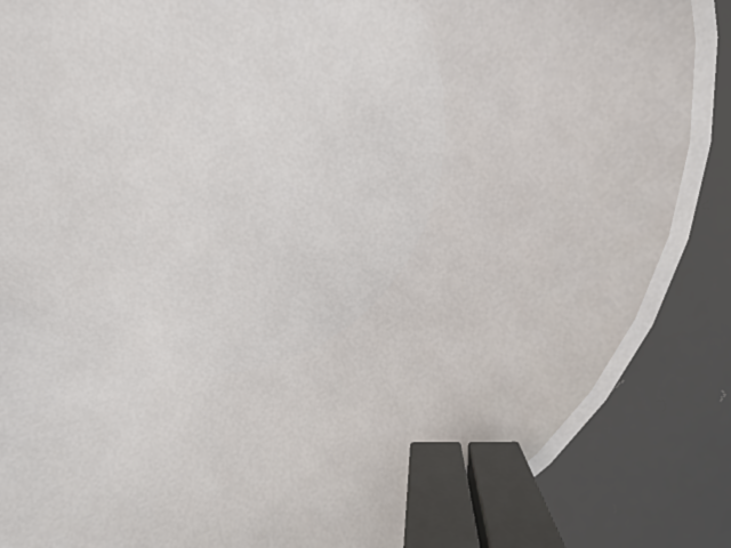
Please compute the straight-line distance between the point at (395, 15) and the plate @ (275, 252). Tell me briefly.
Straight-line distance, the point at (395, 15) to the plate @ (275, 252): 4.6 cm.
Guess how far the plate @ (275, 252) is from the lens. Answer in a sentence.
The z-distance from the camera to the plate @ (275, 252) is 11.0 cm.
Depth estimate for the point at (292, 90), please. Answer in a sentence.
In this image, the depth of the point at (292, 90) is roughly 10.3 cm.
The point at (728, 309) — depth? Answer in a sentence.
From where the picture was taken, the point at (728, 309) is about 11.7 cm away.
For this image, determine the depth of the point at (334, 81). Answer in a sentence.
The estimated depth of the point at (334, 81) from the camera is 10.2 cm.
How far does the camera sit from the point at (348, 251)? Answer in a sentence.
In this image, the depth of the point at (348, 251) is roughly 11.0 cm.
